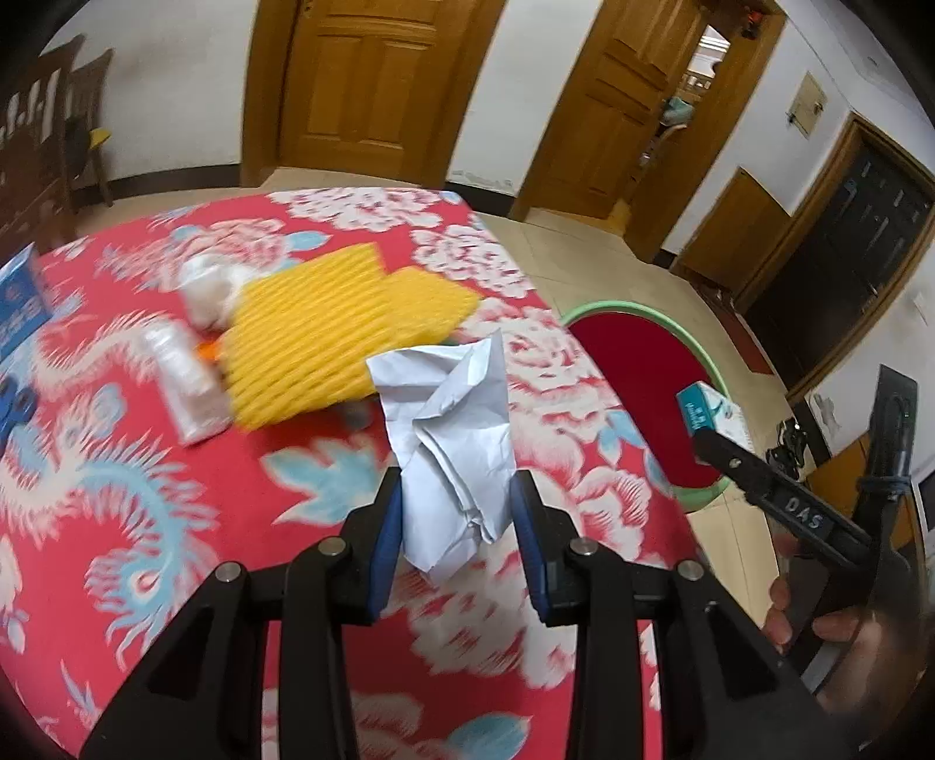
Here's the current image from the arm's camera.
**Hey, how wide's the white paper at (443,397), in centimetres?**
3.8 cm

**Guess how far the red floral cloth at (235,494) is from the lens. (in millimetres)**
141 mm

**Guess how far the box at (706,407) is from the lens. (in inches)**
7.2 in

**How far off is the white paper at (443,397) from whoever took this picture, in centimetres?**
11.4 cm

